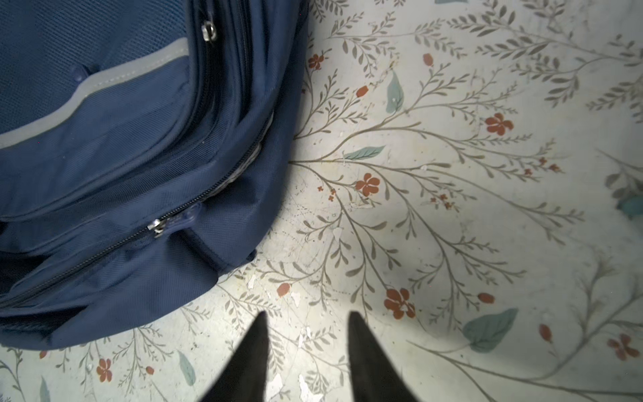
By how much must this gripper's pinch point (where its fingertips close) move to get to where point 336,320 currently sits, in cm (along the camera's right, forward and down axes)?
(1.9, 5.9, 2.9)

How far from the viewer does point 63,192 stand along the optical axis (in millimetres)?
152

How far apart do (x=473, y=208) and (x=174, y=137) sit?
19.2 cm

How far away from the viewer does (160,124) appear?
0.14m

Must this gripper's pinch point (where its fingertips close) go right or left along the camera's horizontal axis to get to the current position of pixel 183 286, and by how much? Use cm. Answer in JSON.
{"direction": "left", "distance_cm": 8.5}

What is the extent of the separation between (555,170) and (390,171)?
0.09 m

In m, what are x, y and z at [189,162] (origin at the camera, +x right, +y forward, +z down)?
(-0.078, 0.145, -0.020)

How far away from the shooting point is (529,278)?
0.429 ft

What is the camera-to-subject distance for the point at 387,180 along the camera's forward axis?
158mm

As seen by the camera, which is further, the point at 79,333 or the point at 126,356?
the point at 126,356

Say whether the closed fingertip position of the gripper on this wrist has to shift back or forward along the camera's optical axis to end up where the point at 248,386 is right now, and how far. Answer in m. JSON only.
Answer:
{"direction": "back", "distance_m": 0.032}

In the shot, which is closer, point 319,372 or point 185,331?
point 319,372

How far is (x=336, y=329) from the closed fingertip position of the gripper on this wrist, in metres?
0.07

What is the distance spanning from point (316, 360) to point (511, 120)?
0.20 m

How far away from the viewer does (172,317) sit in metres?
0.18

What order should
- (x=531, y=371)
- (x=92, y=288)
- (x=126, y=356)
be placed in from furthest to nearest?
(x=126, y=356)
(x=92, y=288)
(x=531, y=371)

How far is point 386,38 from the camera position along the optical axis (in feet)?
0.57

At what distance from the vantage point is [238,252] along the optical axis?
0.508ft

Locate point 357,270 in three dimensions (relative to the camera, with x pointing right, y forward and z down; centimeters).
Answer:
(3.2, 15.5, 4.8)

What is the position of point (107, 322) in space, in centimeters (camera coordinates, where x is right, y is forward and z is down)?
(-14.5, 16.2, 8.5)

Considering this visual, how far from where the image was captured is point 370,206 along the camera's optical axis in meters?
0.16

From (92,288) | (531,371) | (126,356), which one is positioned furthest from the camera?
(126,356)

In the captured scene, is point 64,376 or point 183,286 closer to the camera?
point 183,286

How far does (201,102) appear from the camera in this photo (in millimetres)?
136

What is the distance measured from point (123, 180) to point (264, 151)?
0.314ft

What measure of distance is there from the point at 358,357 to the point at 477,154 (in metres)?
0.14

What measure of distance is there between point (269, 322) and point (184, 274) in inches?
2.64
